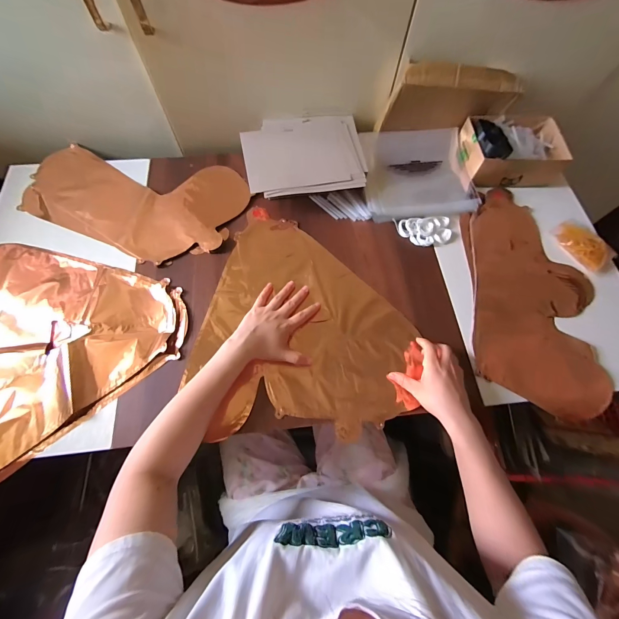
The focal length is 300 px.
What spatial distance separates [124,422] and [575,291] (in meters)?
0.790

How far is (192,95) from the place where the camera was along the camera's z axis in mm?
670

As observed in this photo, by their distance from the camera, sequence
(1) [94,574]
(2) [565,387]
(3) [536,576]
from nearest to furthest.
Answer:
(1) [94,574] < (3) [536,576] < (2) [565,387]

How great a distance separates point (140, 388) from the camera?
0.452 m

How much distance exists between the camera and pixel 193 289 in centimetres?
51.9

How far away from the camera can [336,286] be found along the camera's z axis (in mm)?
525

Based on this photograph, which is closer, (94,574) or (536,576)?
(94,574)

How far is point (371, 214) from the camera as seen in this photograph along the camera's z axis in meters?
0.584

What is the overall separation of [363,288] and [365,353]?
0.116m

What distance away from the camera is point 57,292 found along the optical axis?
1.683ft

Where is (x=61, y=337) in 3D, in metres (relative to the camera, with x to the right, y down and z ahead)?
(-0.399, 0.045, 0.475)

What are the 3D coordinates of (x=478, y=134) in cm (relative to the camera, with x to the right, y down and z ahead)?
(33.3, -34.6, 58.2)

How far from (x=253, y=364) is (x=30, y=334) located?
1.190 feet

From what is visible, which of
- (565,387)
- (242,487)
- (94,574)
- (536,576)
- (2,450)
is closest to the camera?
(94,574)

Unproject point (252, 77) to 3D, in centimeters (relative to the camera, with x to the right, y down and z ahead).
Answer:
(-14.1, -57.7, 73.5)

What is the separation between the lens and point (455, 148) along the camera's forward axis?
651 mm

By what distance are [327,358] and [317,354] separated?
1.8cm

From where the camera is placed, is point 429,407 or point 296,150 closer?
point 429,407

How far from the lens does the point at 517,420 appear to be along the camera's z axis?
2.162ft

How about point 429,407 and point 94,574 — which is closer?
point 94,574

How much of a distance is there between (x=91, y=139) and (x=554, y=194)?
1.257m

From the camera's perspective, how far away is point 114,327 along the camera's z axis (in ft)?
1.591

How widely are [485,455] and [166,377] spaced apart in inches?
18.21
